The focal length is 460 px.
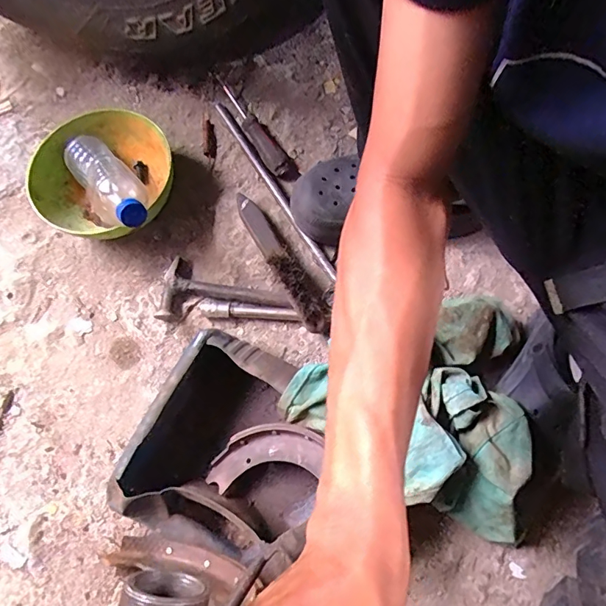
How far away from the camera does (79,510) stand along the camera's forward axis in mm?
574

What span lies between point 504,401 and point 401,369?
0.305 metres

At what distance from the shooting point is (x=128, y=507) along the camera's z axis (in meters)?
0.504

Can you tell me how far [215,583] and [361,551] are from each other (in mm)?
274

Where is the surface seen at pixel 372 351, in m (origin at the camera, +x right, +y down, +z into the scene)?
(0.043, 0.030, 0.280)

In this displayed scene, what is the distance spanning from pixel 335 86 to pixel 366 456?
0.611m

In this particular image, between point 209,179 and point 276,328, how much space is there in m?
0.248

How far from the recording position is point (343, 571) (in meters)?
0.224

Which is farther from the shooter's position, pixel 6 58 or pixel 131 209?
pixel 6 58

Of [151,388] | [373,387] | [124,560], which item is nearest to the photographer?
[373,387]

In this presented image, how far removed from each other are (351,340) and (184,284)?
387 mm

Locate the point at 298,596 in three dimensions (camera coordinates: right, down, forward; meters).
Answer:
(-0.002, 0.138, 0.215)

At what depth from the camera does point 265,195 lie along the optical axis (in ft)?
2.216

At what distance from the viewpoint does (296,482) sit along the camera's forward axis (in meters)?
0.577

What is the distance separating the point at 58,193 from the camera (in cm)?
64.6

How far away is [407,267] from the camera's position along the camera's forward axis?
290 mm

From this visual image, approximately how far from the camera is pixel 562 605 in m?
0.468

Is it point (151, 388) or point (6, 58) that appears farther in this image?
point (6, 58)

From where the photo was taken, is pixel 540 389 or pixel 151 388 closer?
pixel 540 389

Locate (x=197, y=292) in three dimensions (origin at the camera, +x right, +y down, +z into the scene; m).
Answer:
(-0.145, -0.015, 0.627)

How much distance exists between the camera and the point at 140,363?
2.049 ft

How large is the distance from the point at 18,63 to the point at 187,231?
38.4 cm

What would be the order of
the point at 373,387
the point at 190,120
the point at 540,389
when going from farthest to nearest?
the point at 190,120 > the point at 540,389 > the point at 373,387
